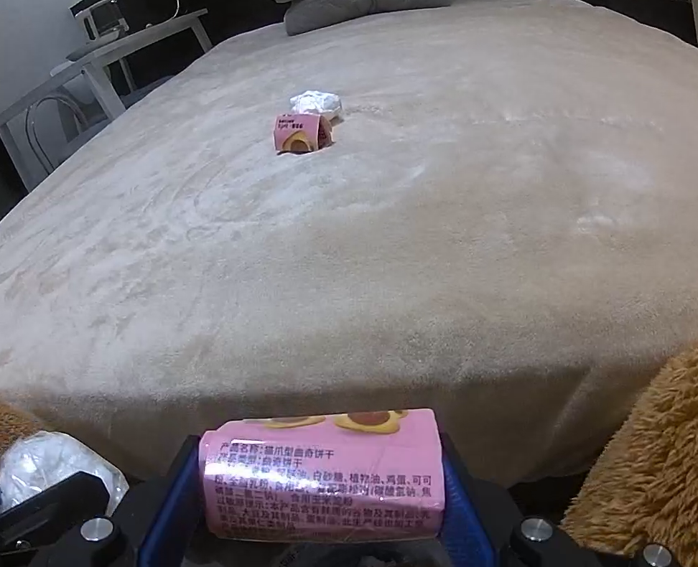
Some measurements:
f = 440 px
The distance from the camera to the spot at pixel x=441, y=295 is 26.1 centimetres.
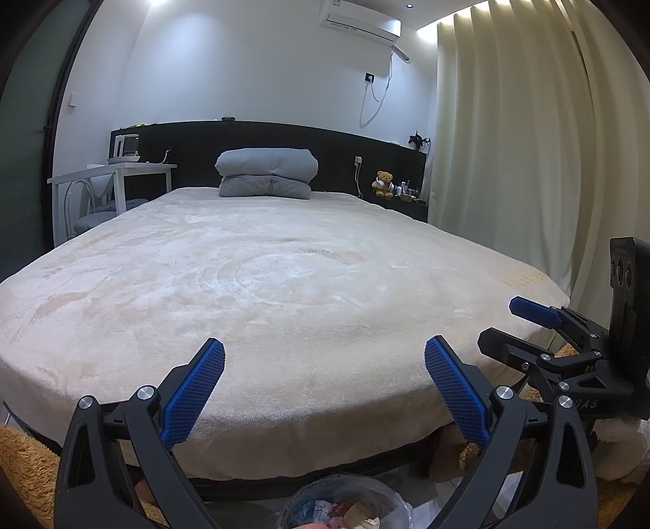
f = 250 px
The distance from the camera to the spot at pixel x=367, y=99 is 198.2 centimetres.
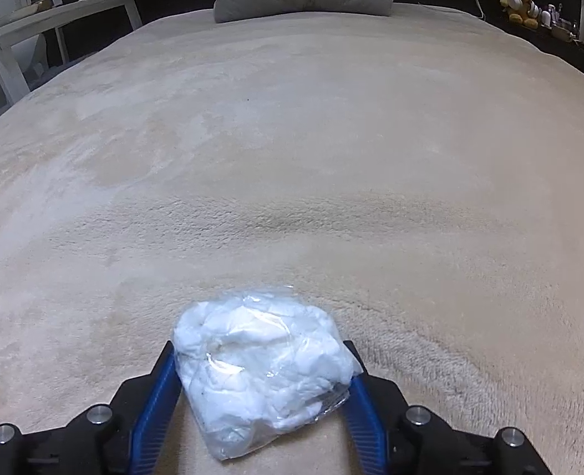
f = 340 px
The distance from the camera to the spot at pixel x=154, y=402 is 7.8 centimetres.
